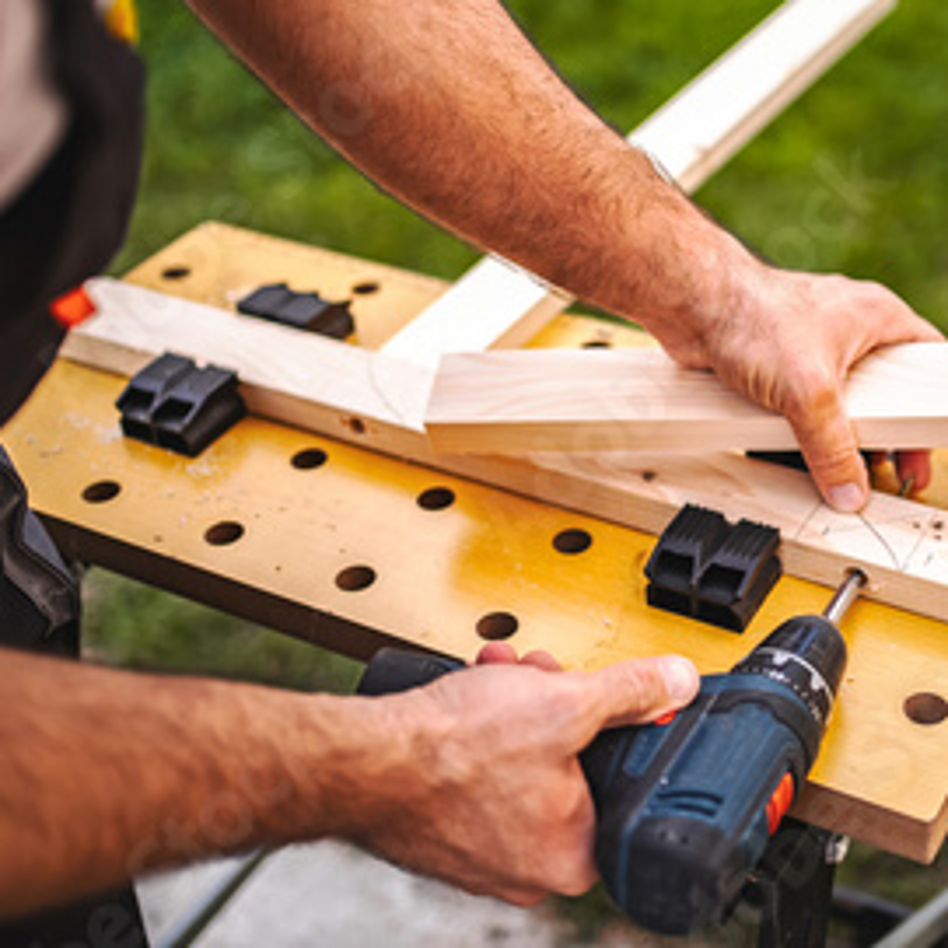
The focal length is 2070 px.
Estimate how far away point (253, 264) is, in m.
1.473
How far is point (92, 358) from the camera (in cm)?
133.1
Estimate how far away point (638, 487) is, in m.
1.172
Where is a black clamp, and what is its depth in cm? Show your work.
Location: (711, 568)
Opposite edges: (645, 571), (781, 564)
Size in pixels = sqrt((781 - 645)^2 + (571 - 564)^2) = 136 px
Real size ≈ 7.3 cm
Depth = focal length * real size / size in pixels = 2070 * 7.3 / 136 = 111.1 cm
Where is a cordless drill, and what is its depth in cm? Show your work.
Location: (697, 771)
Opposite edges: (596, 809), (830, 711)
Size in pixels = sqrt((830 - 596)^2 + (809 - 711)^2) = 254 px
Real size ≈ 11.8 cm
Depth = focal length * real size / size in pixels = 2070 * 11.8 / 254 = 96.2 cm
